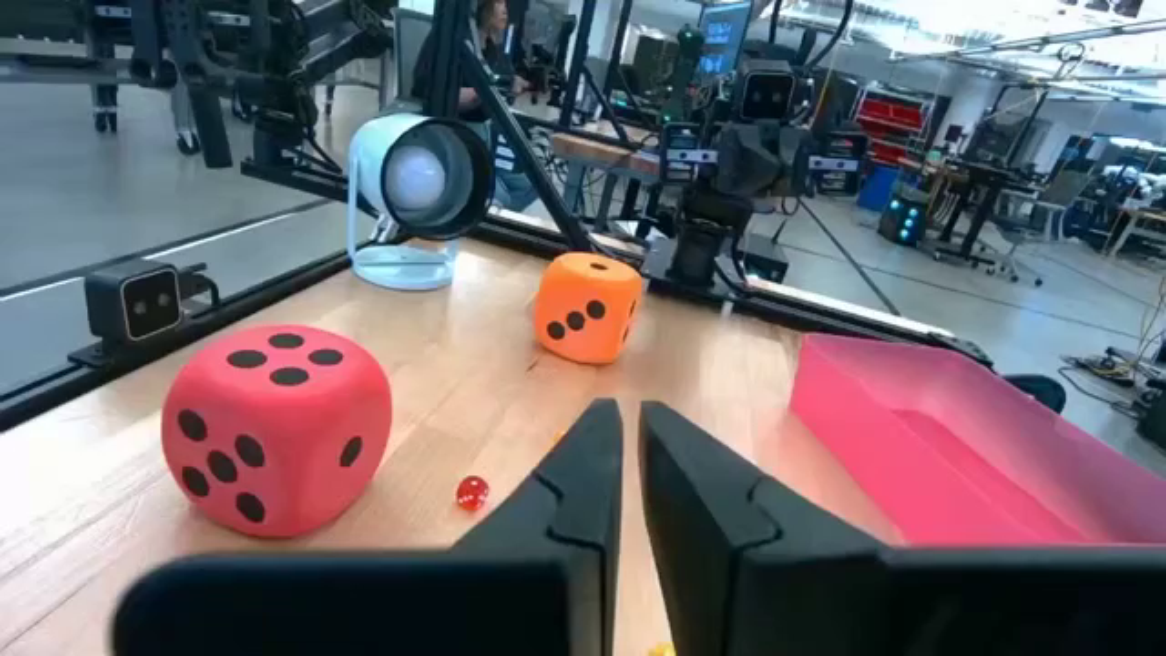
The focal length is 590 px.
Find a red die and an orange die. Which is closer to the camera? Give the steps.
Red die: at (277, 410), depth ≈ 26.4 cm
Orange die: at (589, 290), depth ≈ 50.8 cm
Depths: 26.4 < 50.8
Closer to the camera: red die
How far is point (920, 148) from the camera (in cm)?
471.5
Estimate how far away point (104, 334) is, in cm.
38.6
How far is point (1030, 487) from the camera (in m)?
0.497
